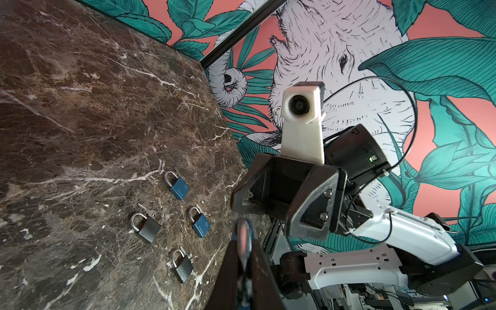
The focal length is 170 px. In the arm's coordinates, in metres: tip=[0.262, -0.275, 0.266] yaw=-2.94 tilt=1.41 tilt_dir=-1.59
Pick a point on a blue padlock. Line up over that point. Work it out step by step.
Blue padlock: pixel (200, 225)
Going straight down, the gripper lands at: (53, 306)
Offset right in the picture ≈ 0.172 m
Offset up in the picture ≈ 0.148 m
Picture right, in the arm's axes = (cos(yaw), sin(yaw)) = (cos(-2.94), sin(-2.94)) = (-0.980, -0.200)
Picture up, in the arm's axes = (-sin(yaw), cos(yaw)) = (0.200, -0.980)
Move = offset right × picture right + offset up × picture up = 0.172 × (-0.980, -0.200) + 0.148 × (0.200, -0.980) = (-0.139, -0.179) m
New position = tip + move = (0.262, -0.275) + (-0.139, -0.179) = (0.123, -0.454) m
Distance to move = √((-0.139)² + (-0.179)²) = 0.227 m
Lined up before the move (within 0.02 m)? 0.227 ≥ 0.02, so no
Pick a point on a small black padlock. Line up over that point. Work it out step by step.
Small black padlock: pixel (183, 269)
Going straight down, the gripper lands at: (53, 306)
Offset right in the picture ≈ 0.155 m
Offset up in the picture ≈ 0.064 m
Picture right, in the arm's axes = (cos(yaw), sin(yaw)) = (cos(-2.94), sin(-2.94)) = (-0.980, -0.200)
Picture up, in the arm's axes = (-sin(yaw), cos(yaw)) = (0.200, -0.980)
Move = offset right × picture right + offset up × picture up = 0.155 × (-0.980, -0.200) + 0.064 × (0.200, -0.980) = (-0.139, -0.094) m
New position = tip + move = (0.262, -0.275) + (-0.139, -0.094) = (0.123, -0.369) m
Distance to move = √((-0.139)² + (-0.094)²) = 0.168 m
Lined up before the move (within 0.02 m)? 0.168 ≥ 0.02, so no
